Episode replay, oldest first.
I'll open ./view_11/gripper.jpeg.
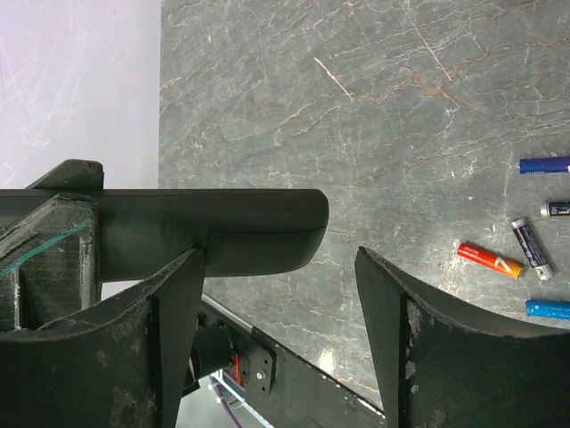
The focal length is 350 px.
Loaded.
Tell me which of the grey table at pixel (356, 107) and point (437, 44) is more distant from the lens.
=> The grey table at pixel (356, 107).
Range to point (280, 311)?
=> About 42.7 cm.
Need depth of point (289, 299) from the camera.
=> About 41.4 cm.
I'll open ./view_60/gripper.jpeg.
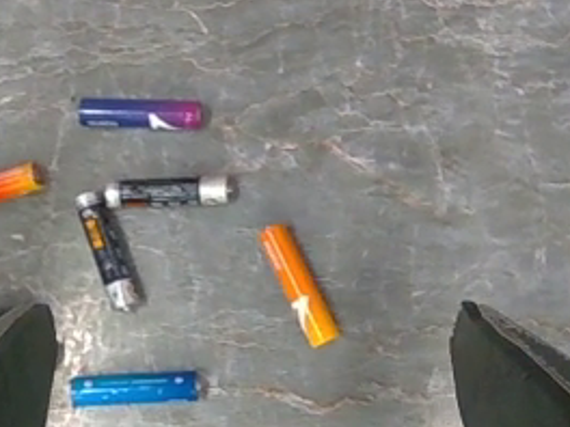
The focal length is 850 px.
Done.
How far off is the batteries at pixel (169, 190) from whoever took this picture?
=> About 28.9 cm.
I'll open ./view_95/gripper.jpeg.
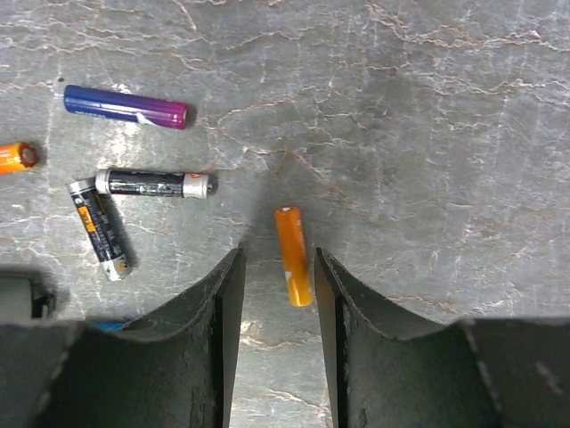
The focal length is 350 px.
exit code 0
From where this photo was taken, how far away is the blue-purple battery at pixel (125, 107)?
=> About 12.6 cm.
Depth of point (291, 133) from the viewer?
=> About 14.4 cm.
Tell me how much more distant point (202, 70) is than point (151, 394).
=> About 8.3 cm.
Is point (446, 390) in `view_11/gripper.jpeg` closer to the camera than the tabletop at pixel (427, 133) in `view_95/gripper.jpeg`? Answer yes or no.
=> Yes.
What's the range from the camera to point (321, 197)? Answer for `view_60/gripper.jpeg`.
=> About 29.4 cm.
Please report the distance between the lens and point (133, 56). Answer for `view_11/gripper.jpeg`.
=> About 60.6 cm.
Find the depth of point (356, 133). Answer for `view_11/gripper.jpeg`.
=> About 33.0 cm.
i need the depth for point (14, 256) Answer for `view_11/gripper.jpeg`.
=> About 11.5 cm.
